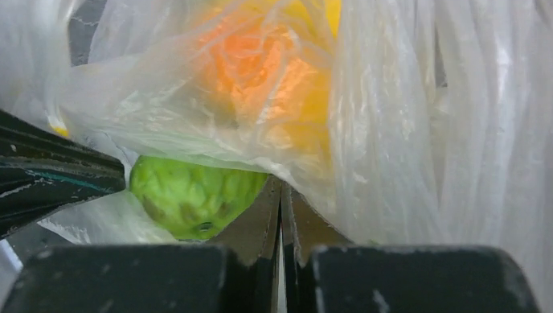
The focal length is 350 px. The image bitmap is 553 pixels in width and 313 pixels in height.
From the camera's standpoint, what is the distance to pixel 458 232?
15.5 cm

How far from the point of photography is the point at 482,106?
15.5 centimetres

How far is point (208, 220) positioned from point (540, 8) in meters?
0.183

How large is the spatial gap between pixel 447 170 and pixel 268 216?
0.326 feet

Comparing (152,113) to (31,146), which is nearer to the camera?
(31,146)

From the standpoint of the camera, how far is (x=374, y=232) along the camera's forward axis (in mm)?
153

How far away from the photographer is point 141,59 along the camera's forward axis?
0.169 metres

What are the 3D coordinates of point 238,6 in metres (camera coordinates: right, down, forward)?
(-0.019, -0.075, 0.172)

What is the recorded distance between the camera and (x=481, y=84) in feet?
0.510

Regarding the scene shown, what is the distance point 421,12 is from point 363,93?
0.047 m

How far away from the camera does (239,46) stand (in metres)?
0.167

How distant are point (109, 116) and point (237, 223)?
0.349 ft

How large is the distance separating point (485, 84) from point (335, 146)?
0.247 ft

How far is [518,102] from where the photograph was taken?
0.505ft

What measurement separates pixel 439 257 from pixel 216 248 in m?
0.021

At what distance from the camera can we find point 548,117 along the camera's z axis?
0.153 m

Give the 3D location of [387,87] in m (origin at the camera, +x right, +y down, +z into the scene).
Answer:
(0.050, -0.031, 0.155)

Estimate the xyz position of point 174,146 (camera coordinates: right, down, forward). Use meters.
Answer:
(-0.047, -0.005, 0.162)

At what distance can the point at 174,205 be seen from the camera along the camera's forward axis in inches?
6.76
